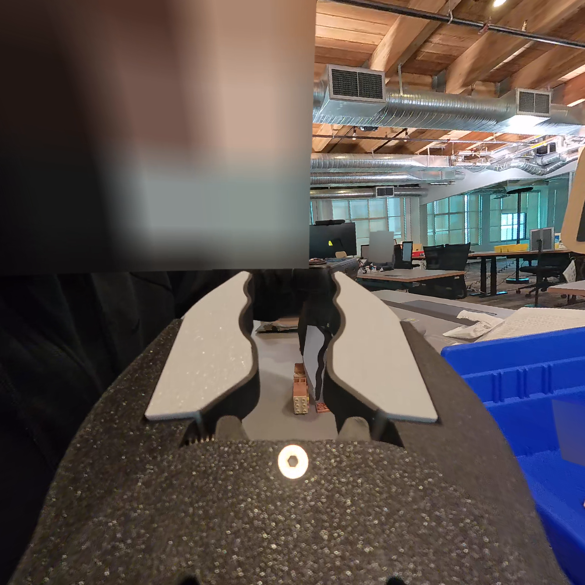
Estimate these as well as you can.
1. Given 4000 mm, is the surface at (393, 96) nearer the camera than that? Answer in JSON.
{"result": true}
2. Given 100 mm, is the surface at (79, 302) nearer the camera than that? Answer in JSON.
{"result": false}
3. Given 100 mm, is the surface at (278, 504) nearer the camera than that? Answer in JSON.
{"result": true}
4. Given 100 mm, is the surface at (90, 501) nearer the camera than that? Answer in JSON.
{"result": true}
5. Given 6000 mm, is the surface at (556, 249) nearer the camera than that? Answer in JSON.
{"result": true}
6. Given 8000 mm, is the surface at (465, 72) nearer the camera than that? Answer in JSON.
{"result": true}
